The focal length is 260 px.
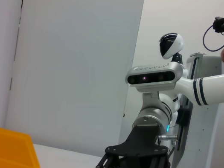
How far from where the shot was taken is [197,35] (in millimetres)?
2702

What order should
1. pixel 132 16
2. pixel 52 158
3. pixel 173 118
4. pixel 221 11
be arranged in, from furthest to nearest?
1. pixel 221 11
2. pixel 173 118
3. pixel 132 16
4. pixel 52 158

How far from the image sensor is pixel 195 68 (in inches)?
82.22

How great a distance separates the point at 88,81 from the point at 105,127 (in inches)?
6.41

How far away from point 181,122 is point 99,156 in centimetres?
130.8

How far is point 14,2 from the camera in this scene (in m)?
0.821

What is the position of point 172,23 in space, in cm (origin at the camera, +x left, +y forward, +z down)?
(-61.8, 271.4, -61.0)

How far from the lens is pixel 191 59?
2157mm

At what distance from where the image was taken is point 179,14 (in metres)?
2.702

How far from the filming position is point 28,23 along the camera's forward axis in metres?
0.876

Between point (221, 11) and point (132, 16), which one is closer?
point (132, 16)

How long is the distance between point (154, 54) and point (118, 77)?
1953 mm

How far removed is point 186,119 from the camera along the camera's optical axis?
6.686 ft

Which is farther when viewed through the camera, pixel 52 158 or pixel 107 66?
pixel 107 66

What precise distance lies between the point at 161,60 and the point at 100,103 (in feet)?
6.472

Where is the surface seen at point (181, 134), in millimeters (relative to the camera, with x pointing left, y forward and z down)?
(-543, 2074, 400)

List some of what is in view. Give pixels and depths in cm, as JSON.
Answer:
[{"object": "yellow bin", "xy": [5, 159], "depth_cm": 51.9}]

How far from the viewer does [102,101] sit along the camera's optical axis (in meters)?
0.863
